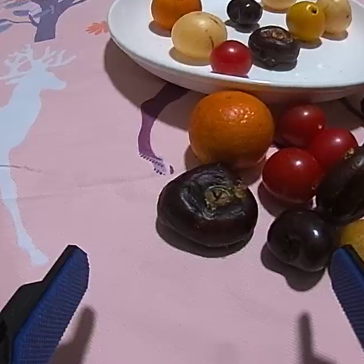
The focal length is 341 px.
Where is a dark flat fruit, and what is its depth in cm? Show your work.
Pixel: (207, 205)
Edges: (162, 190), (257, 219)
Size in the image = √((257 − 162)² + (219 − 190)²) = 99 px
Real size ≈ 4.7 cm
Distance = focal length × real size ÷ size in the image = 341 × 4.7 ÷ 99 = 16.2 cm
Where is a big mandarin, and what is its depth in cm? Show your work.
Pixel: (232, 128)
Edges: (189, 122), (273, 134)
Size in the image = √((273 − 189)² + (134 − 122)²) = 85 px
Real size ≈ 4.5 cm
Distance = focal length × real size ÷ size in the image = 341 × 4.5 ÷ 85 = 18.1 cm
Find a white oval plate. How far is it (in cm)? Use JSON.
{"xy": [347, 56], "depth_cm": 27.9}
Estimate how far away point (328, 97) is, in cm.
20.5
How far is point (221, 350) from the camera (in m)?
0.13
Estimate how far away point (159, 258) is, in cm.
15.6
